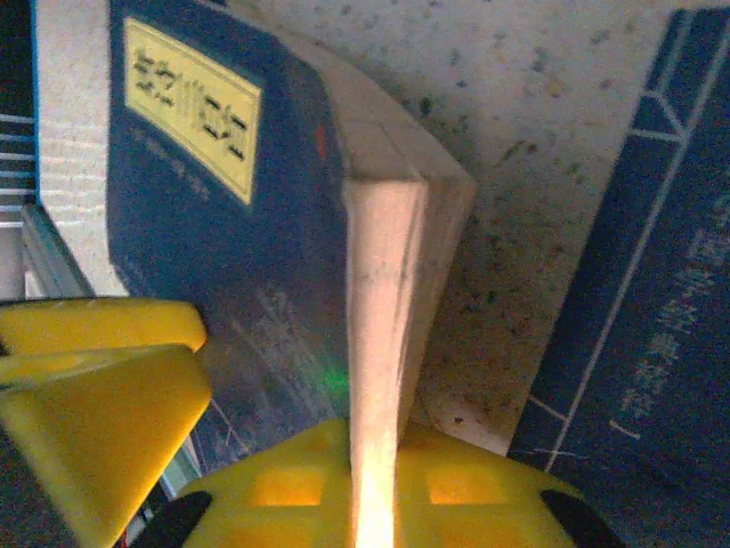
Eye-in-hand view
Q: Is the spot at 202,271 further away from the camera than the spot at 437,75? Answer yes or no.
A: Yes
Q: How far is the spot at 687,72 from me, looking through this camera? [m] Just the number.
A: 0.062
Q: which of the spot at 192,85 and the spot at 122,359 does the camera see from farther away
A: spot at 192,85
